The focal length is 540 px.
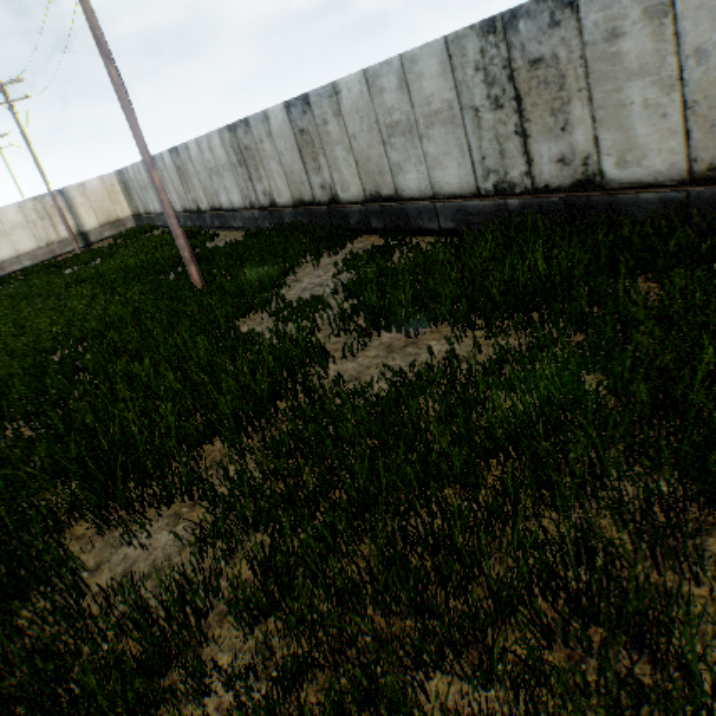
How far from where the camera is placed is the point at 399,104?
10.6m

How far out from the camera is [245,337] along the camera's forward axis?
9091 millimetres

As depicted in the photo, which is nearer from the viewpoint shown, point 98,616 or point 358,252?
point 98,616

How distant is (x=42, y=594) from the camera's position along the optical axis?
4.76 metres

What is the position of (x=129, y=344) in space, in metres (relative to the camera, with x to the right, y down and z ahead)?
(-4.17, -0.26, 9.58)

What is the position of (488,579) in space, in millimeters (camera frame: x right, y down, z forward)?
(872, 1471, 3901)

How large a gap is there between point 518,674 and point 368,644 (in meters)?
0.84

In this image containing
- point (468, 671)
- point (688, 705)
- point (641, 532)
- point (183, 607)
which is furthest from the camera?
point (183, 607)

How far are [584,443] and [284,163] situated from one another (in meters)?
13.2

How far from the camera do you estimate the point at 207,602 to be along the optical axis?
4.38 meters

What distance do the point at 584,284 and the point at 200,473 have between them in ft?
16.7

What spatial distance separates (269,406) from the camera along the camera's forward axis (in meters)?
6.37

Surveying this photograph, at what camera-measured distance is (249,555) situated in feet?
14.4

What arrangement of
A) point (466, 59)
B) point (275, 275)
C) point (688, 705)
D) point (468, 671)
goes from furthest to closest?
point (275, 275)
point (466, 59)
point (468, 671)
point (688, 705)

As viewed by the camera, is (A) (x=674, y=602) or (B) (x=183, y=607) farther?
(B) (x=183, y=607)

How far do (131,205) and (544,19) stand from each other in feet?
99.0

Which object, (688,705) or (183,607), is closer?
(688,705)

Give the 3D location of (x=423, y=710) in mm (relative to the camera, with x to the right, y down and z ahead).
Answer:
(322, 1775, 3003)

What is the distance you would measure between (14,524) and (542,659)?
5202 millimetres

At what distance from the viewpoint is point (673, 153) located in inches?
285

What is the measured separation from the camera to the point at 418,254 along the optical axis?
31.2ft

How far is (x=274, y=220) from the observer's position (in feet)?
57.2

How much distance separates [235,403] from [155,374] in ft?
6.51
